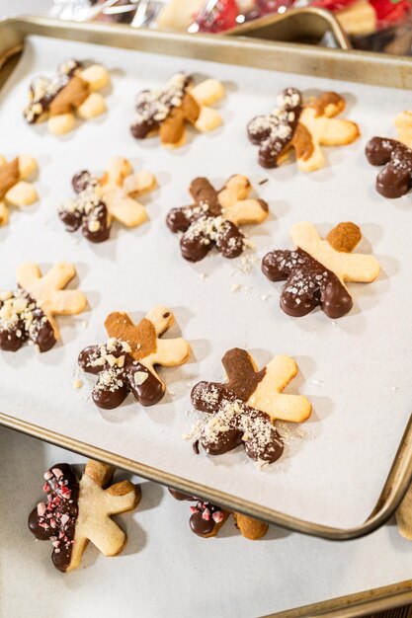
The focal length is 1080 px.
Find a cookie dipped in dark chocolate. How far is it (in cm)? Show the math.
Pixel: (57, 513)
Edges: (55, 567), (60, 464)
Size in the image = √((60 − 55)² + (567 − 464)²) = 103 px
Physical size ≈ 6.8 cm
Distance from the camera = focal length × physical size / size in the image = 1080 × 6.8 / 103 = 71.3 cm
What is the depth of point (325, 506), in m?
0.633
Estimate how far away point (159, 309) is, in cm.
72.8
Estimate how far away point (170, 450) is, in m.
0.677
